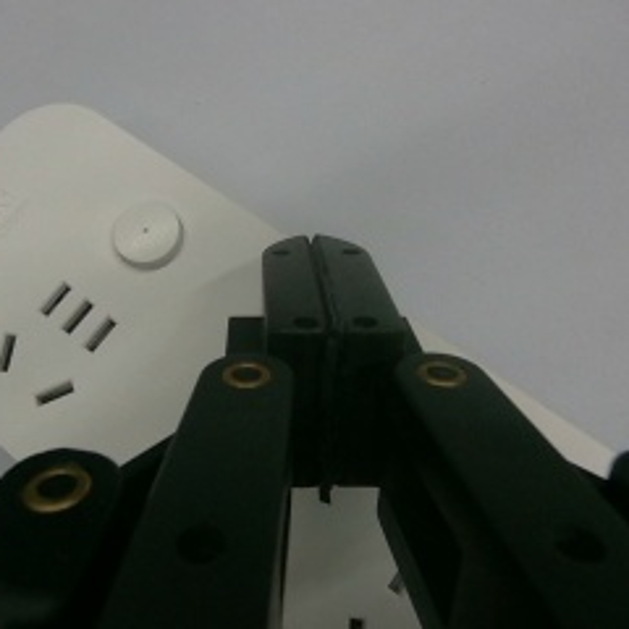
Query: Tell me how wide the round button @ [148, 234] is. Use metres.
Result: 0.014 m
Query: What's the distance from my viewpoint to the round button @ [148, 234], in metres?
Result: 0.117 m
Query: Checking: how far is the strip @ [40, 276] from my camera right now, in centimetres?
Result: 11.8 cm
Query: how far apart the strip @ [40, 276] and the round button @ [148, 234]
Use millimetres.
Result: 24 mm
